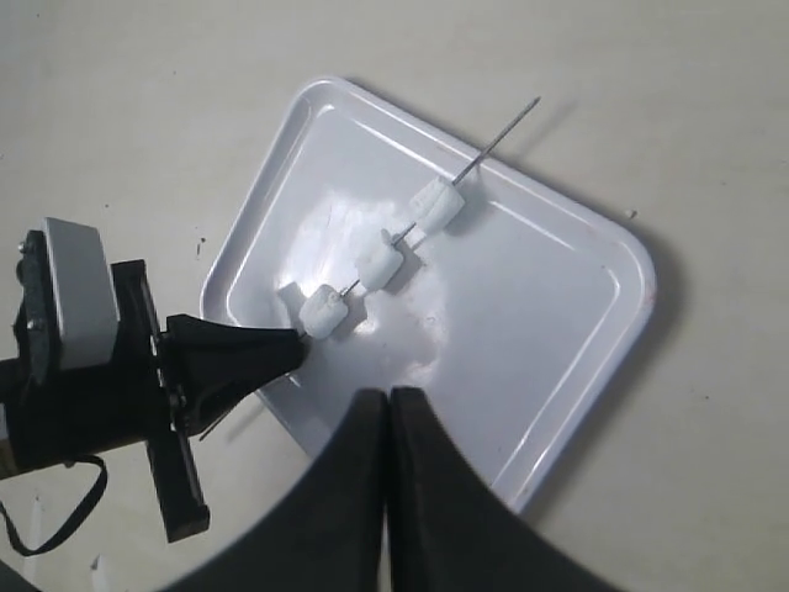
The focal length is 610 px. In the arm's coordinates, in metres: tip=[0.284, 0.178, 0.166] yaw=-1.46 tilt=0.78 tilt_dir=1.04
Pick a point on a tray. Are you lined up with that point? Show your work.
Tray: pixel (511, 313)
Where the gripper would land if it went straight down: (644, 374)
Gap right in the picture ~ -0.060 m
Gap up in the picture ~ 0.026 m
Picture right, in the arm's axes = (cos(yaw), sin(yaw)) = (cos(-1.46), sin(-1.46)) = (0.111, -0.994)
Picture up, in the arm's axes = (-sin(yaw), cos(yaw)) = (0.994, 0.111)
Move = gap right * picture right + gap up * picture up = -0.060 * (0.111, -0.994) + 0.026 * (0.994, 0.111) = (0.019, 0.063) m
Target = tip + move = (0.284, 0.178) + (0.019, 0.063) = (0.303, 0.241) m
Distance to move = sqrt(0.019**2 + 0.063**2) = 0.066 m
Lined up (within 0.02 m)? 0.066 >= 0.02, so no
